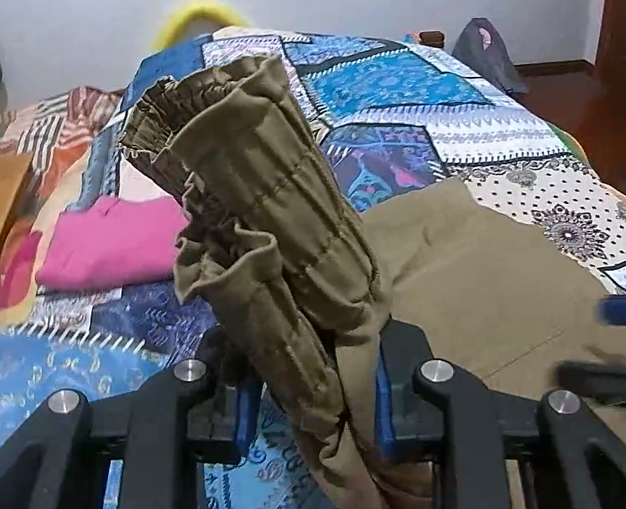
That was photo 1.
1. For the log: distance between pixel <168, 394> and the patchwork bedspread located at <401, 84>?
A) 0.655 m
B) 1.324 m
A) 0.655 m
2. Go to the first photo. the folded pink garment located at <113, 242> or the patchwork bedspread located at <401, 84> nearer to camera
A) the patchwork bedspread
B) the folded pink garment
B) the folded pink garment
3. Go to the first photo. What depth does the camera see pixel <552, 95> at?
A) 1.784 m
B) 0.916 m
A) 1.784 m
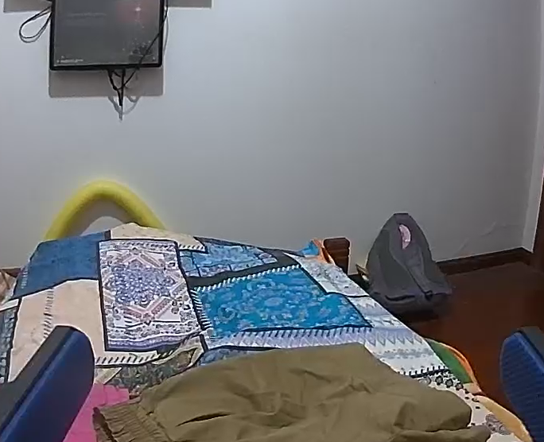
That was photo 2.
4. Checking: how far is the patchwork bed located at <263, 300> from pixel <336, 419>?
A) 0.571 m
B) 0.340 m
B) 0.340 m
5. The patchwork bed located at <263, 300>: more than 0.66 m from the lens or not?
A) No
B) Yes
B) Yes
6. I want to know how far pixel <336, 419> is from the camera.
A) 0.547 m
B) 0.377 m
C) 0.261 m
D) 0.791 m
A) 0.547 m
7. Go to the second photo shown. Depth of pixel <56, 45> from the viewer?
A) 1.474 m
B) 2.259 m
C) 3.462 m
A) 1.474 m
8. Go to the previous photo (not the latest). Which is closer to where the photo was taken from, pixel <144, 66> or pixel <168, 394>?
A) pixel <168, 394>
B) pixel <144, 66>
A) pixel <168, 394>
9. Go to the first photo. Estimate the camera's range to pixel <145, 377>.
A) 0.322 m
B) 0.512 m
A) 0.322 m
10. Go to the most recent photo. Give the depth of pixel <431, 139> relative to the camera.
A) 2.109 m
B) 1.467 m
A) 2.109 m
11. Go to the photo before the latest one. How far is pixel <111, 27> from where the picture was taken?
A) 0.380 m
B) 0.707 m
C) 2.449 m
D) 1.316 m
D) 1.316 m
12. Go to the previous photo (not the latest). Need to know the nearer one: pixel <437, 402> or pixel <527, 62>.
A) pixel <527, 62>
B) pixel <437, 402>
B) pixel <437, 402>
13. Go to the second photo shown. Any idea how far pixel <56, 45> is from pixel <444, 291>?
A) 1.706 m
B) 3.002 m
A) 1.706 m
